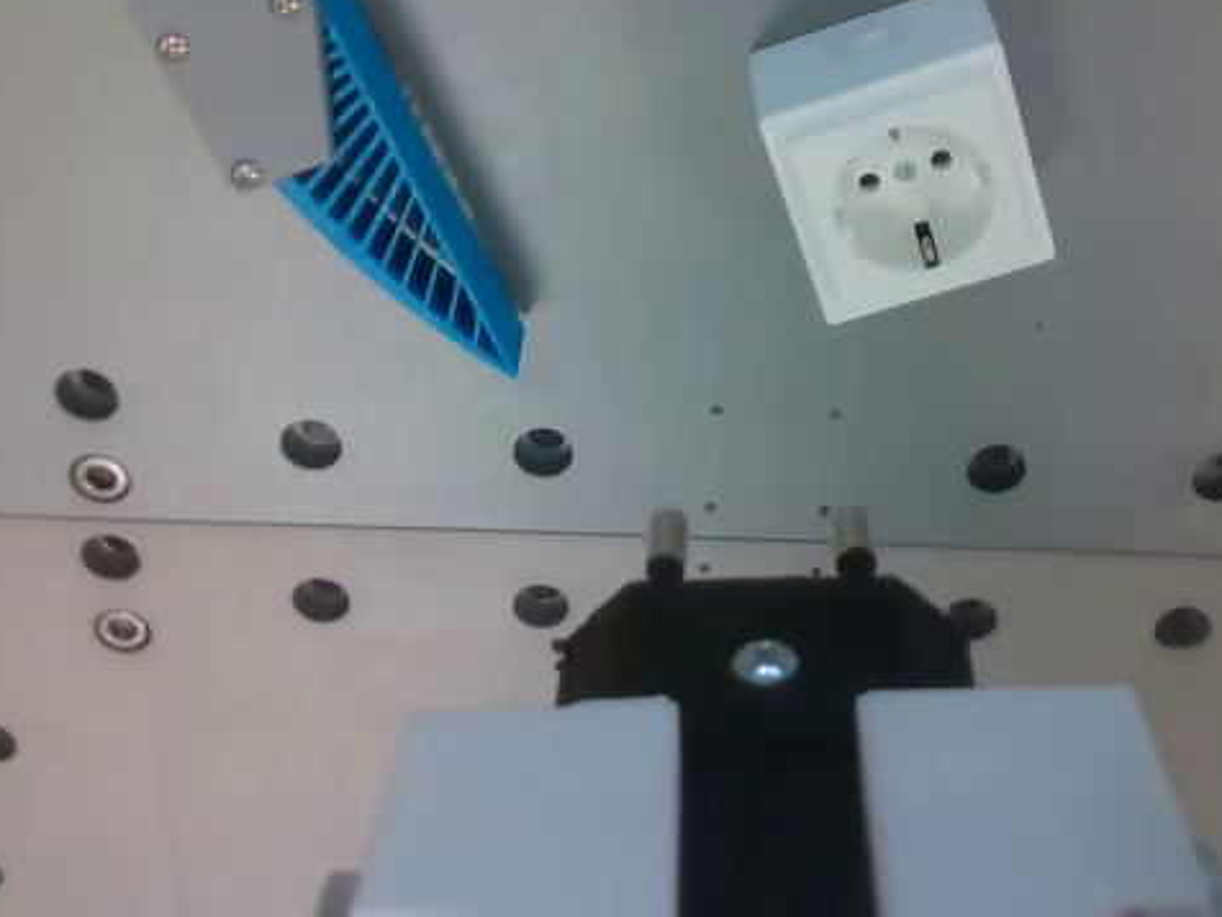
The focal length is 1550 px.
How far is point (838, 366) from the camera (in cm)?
46.1
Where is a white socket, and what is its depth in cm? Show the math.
Pixel: (886, 109)
Opposite edges: (860, 18), (944, 291)
Apparent size = sqrt((944 - 860)**2 + (291 - 18)**2) = 286 px
True size ~ 7.4 cm
Distance = focal length * true size / apparent size = 1550 * 7.4 / 286 = 40.1 cm
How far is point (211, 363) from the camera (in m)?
0.457
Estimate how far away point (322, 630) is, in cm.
50.7
